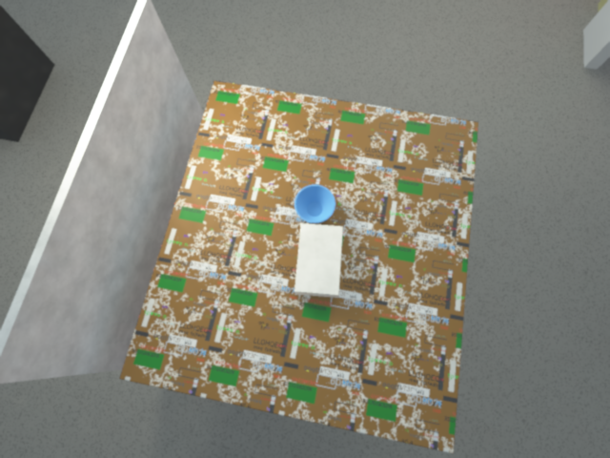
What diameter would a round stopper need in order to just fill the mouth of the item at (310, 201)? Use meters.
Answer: 0.106 m
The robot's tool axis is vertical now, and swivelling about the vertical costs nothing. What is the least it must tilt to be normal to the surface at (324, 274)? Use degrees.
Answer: 0 degrees
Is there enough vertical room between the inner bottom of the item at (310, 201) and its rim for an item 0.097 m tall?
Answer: no
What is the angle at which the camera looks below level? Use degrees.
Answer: 73 degrees
